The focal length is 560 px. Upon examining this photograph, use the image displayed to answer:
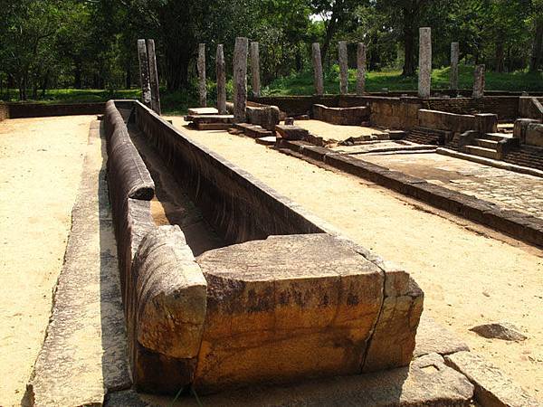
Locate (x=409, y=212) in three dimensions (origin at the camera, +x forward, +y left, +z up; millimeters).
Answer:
(7430, -1840, -127)

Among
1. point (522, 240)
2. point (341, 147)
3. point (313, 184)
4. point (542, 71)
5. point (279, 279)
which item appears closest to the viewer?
point (279, 279)

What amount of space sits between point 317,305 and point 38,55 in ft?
104

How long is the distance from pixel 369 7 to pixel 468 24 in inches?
279

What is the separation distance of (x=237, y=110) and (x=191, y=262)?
17119 millimetres

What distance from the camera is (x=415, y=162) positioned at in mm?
12539

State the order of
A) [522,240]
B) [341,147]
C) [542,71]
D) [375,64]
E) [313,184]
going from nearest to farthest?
[522,240] < [313,184] < [341,147] < [542,71] < [375,64]

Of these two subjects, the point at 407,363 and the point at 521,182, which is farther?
the point at 521,182

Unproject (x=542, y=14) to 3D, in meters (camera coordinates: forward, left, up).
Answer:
(30.58, -14.87, 10.40)

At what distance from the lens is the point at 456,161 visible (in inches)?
500

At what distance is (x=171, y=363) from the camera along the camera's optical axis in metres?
2.37

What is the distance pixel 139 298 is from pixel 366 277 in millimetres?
1021

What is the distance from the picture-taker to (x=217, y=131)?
1844 centimetres

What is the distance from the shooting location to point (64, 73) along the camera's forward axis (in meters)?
42.7

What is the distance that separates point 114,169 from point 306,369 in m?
5.23

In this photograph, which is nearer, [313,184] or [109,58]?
[313,184]

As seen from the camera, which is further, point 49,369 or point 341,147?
point 341,147

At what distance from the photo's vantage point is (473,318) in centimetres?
405

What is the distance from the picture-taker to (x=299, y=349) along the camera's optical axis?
98.3 inches

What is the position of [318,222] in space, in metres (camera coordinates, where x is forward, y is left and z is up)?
(3.65, -0.31, -0.13)

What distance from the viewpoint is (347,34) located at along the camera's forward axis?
45344 millimetres

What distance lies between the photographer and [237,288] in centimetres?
232

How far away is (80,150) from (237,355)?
37.7 feet
